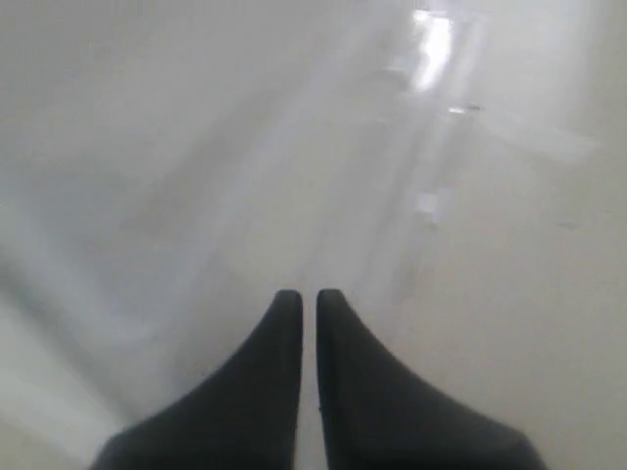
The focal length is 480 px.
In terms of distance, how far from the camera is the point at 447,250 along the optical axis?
0.273m

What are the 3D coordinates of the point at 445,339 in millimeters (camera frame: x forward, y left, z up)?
(234, -64, -61)

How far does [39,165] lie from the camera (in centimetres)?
30.7

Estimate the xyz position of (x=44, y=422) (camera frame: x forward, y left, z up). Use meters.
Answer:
(0.217, 0.119, -0.093)

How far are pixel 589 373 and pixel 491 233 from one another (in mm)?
90

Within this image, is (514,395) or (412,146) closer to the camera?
(514,395)

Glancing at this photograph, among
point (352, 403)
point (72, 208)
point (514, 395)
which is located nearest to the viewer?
point (352, 403)

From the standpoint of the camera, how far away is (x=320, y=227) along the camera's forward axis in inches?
11.37

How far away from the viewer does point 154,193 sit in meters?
0.300

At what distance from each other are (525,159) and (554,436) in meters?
0.188

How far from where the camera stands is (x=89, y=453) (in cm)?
20.6

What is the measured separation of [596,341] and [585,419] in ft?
0.133

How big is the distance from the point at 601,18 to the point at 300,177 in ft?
1.245

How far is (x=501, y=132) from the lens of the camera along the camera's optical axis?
0.353 m

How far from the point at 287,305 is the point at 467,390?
144 mm

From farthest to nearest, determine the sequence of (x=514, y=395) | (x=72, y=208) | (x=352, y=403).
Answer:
(x=72, y=208), (x=514, y=395), (x=352, y=403)

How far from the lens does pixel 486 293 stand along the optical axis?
25.1 centimetres

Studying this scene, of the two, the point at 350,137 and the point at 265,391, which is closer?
the point at 265,391

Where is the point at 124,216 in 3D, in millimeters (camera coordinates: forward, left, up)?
(291, 112, -2)

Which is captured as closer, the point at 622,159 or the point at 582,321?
the point at 582,321

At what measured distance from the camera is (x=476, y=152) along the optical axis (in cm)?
33.7

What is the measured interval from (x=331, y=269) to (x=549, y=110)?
0.226m

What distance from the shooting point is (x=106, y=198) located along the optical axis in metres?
0.297
